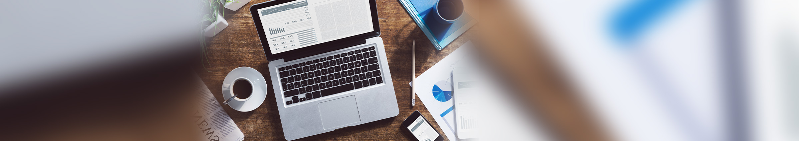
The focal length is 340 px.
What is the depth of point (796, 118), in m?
0.44
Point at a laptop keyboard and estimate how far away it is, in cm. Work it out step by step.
Location: (330, 75)
Edges: (281, 86), (379, 64)
Span in the image = √((379 − 281)² + (86 − 64)²) = 100 px
True span ≈ 27.4 cm
Distance = focal length × true span ÷ span in the image = 340 × 27.4 ÷ 100 = 93.2 cm
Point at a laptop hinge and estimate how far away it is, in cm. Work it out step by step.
Location: (323, 51)
Edges: (284, 60), (365, 40)
Span in the image = √((365 − 284)² + (60 − 40)²) = 83 px
True span ≈ 22.4 cm
Distance = focal length × true span ÷ span in the image = 340 × 22.4 ÷ 83 = 91.8 cm
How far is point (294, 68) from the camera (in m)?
0.92
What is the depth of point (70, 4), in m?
0.64
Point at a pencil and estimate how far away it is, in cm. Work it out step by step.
Location: (413, 75)
Edges: (413, 105), (414, 40)
Span in the image = √((414 − 413)² + (105 − 40)²) = 65 px
True span ≈ 18.3 cm
Distance = focal length × true span ÷ span in the image = 340 × 18.3 ÷ 65 = 95.7 cm
